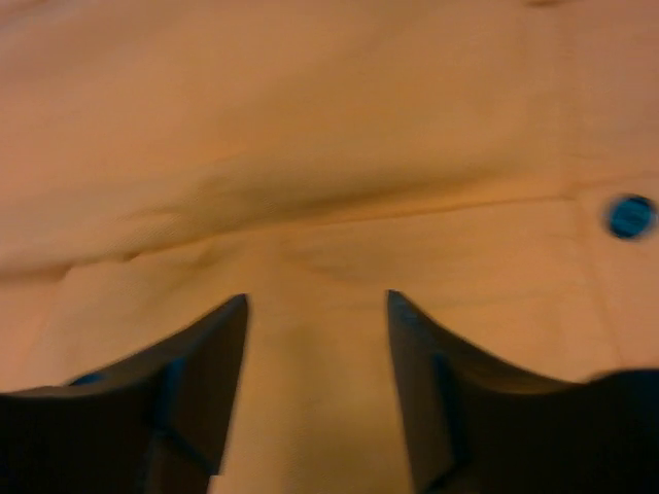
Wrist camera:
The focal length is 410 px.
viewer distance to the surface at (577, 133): 0.199 m
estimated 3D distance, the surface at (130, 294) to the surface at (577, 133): 0.255 m
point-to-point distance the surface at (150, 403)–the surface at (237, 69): 0.216 m
